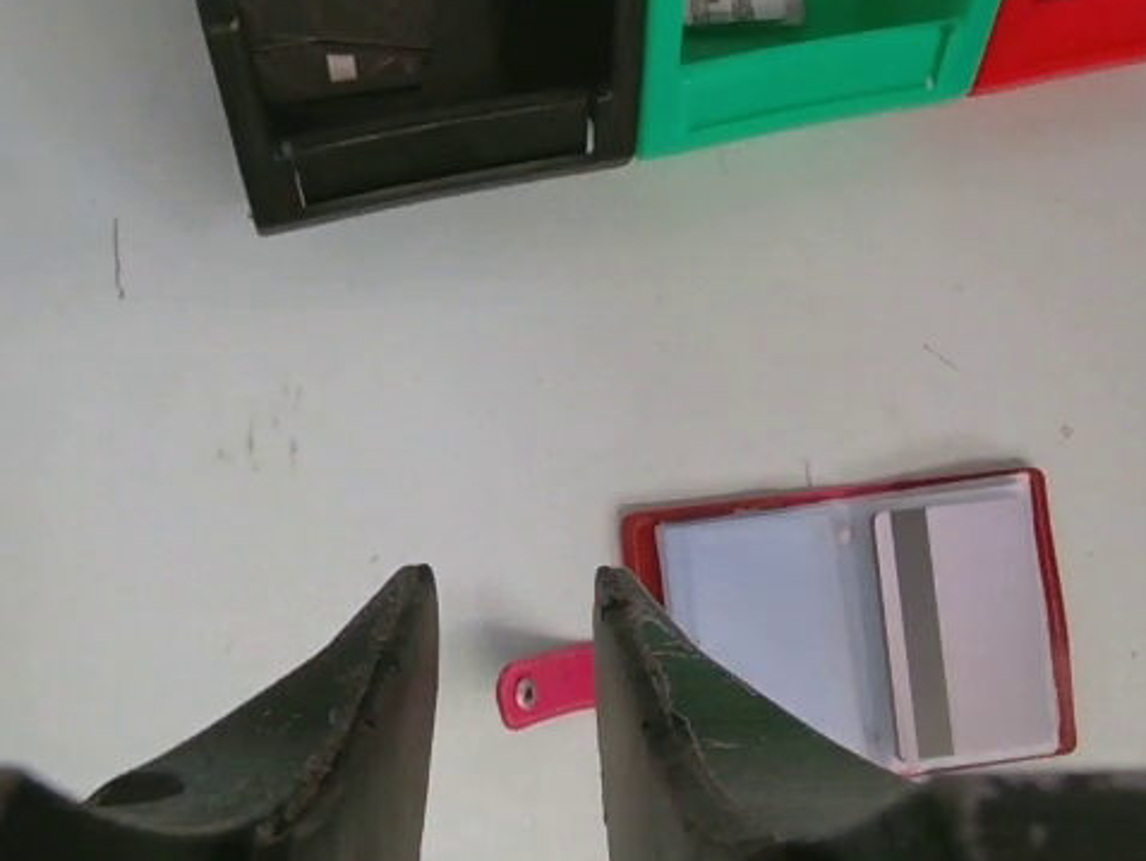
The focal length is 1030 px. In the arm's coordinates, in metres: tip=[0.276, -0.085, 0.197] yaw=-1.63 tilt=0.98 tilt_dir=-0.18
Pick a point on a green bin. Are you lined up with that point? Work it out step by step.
Green bin: pixel (881, 53)
Spot straight below the gripper: (415, 575)
Gap right in the image ≈ 0.145 m
Gap up in the image ≈ 0.167 m
Image right, in the arm's axes = (cos(yaw), sin(yaw)) = (cos(-1.63), sin(-1.63)) = (-0.059, -0.998)
Image up, in the arm's axes = (-sin(yaw), cos(yaw)) = (0.998, -0.059)
Move = gap right × image right + gap up × image up = 0.145 × (-0.059, -0.998) + 0.167 × (0.998, -0.059) = (0.158, -0.155) m
Target = tip + move = (0.276, -0.085) + (0.158, -0.155) = (0.434, -0.240) m
Length of the move = √(0.158² + (-0.155)²) = 0.221 m
Lined up (within 0.02 m)? 0.221 ≥ 0.02, so no
